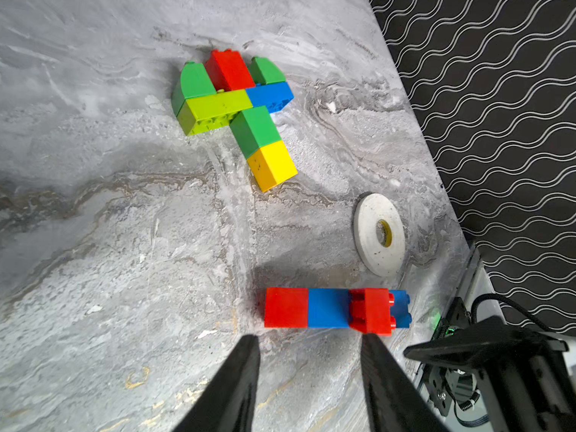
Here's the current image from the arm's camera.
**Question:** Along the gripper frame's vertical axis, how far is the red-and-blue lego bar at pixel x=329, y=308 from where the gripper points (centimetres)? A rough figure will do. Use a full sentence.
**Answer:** The TCP, moving up or down in the gripper's own frame to center on the red-and-blue lego bar at pixel x=329, y=308, needs to go 9 centimeters down.

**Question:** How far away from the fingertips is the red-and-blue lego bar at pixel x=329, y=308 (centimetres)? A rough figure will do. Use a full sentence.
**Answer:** From the fingertips, the distance to the red-and-blue lego bar at pixel x=329, y=308 comes to 14 centimeters.

